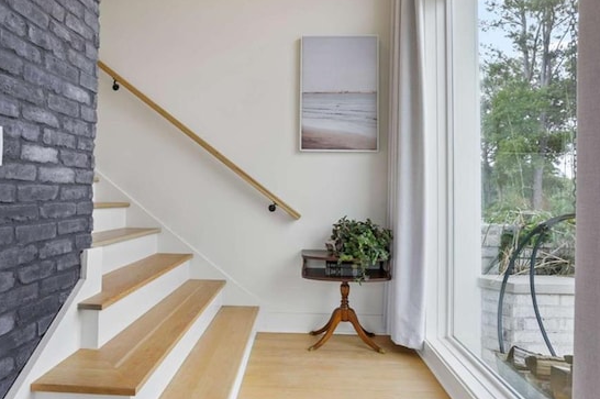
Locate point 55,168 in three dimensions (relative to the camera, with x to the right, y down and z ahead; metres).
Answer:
(-0.94, -0.12, 1.35)

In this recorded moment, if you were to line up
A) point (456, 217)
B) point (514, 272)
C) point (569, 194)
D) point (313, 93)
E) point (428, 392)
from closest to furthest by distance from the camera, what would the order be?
point (569, 194), point (514, 272), point (428, 392), point (456, 217), point (313, 93)

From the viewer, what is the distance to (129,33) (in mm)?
2578

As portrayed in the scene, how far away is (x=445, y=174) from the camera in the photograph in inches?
86.5

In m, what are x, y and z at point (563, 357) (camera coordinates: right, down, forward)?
(0.88, 0.53, 1.25)

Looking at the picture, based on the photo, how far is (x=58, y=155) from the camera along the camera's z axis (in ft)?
4.48

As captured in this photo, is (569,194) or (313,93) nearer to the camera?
(569,194)

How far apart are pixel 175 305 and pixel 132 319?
0.30 metres

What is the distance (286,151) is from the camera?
255 centimetres

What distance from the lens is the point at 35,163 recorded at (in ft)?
4.07

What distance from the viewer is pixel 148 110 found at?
2.58 m

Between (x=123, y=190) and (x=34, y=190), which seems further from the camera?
(x=123, y=190)

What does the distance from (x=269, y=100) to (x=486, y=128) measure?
4.62 ft

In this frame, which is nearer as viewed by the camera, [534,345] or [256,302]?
[534,345]

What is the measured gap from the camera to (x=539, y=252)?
54.1 inches

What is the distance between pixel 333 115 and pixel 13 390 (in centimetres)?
216

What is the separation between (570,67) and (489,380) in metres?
1.31

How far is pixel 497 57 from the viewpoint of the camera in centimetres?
168

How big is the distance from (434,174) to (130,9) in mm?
2433

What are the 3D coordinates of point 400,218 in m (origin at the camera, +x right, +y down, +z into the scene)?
(0.60, 0.11, 2.17)

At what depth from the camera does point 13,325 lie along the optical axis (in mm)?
1135

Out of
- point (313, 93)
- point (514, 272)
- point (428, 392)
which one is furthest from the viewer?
point (313, 93)

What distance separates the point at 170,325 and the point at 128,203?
1.18 meters
